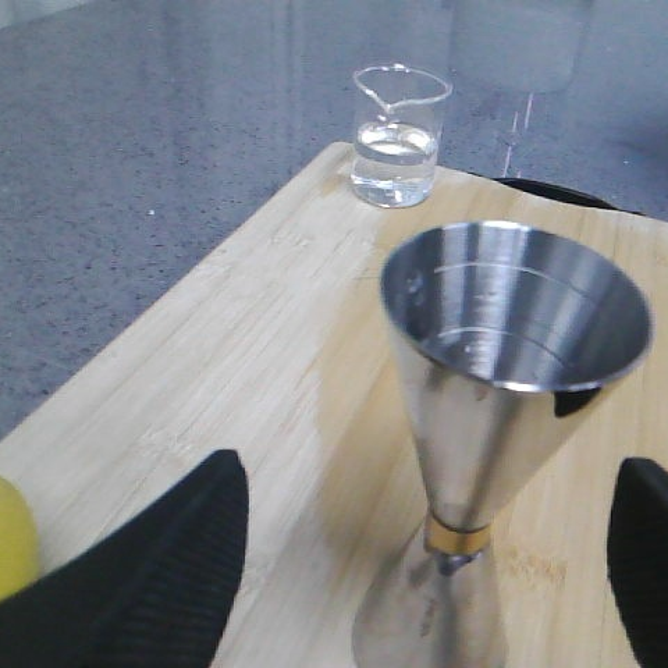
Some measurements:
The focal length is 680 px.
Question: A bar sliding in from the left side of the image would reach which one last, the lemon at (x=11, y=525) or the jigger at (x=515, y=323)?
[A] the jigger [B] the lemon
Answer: [A]

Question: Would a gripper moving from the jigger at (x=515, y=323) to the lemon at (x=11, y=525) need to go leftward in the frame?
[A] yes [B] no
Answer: [A]

